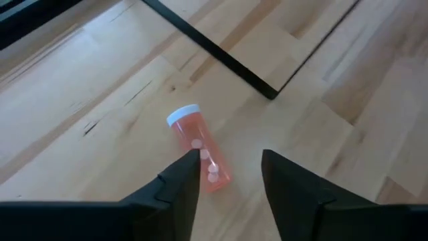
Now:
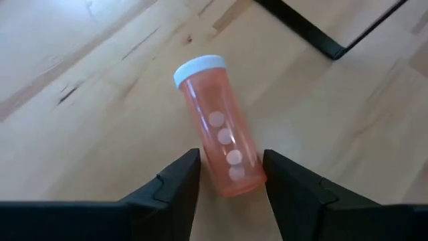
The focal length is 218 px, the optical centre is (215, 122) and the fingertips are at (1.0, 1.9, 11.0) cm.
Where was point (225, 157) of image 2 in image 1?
[206, 167]
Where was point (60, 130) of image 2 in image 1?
[85, 154]
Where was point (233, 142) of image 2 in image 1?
[210, 158]
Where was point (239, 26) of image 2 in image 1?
[208, 78]
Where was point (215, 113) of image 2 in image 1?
[195, 140]
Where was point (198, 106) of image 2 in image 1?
[185, 137]
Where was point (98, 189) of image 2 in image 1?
[112, 194]
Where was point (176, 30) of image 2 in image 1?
[164, 82]
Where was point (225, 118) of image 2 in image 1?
[203, 143]
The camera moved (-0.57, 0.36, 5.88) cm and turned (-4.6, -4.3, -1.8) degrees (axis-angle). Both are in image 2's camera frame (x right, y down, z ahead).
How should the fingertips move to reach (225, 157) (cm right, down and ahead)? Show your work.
Same point in image 1: (206, 167)
Lens distortion: small
Corrected for the turn = (206, 167) rotated by (4.6, 4.3, 1.8) degrees = (221, 149)
Parallax in y = 149 - 157 = -8 px, too small to triangulate
Depth ≈ 10.1 cm
Right of the camera = (x - centre x) * depth / focal length = (225 - 215) * 10.1 / 218 = 0.5 cm
Down from the camera = (y - centre y) * depth / focal length = (157 - 122) * 10.1 / 218 = 1.6 cm
Offset = (right, down, depth) - fingertips = (0.5, 1.6, 10.1) - (1.0, 1.9, 11.0) = (-0.5, -0.3, -0.9) cm
Between the fingers? yes
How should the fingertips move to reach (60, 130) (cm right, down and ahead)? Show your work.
Same point in image 1: (85, 154)
Lens distortion: small
Corrected for the turn = (85, 154) rotated by (4.6, 4.3, 1.8) degrees = (107, 132)
Parallax in x = 107 - 60 = 47 px
Pixels from centre = 107 - 215 = -108 px
Depth = (focal length * move right - pixels from centre * move ahead) / parallax = (218 * (-0.57) - (-108) * 5.88) / 47 = (-124.26 - (-635.04)) / 47 = 510.78 / 47 = 10.9 cm
Right of the camera ≈ -7.9 cm
Down from the camera ≈ 0.4 cm
Offset = (right, down, depth) - fingertips = (-7.9, 0.4, 10.9) - (1.0, 1.9, 11.0) = (-8.9, -1.5, -0.1) cm
Between the fingers? no
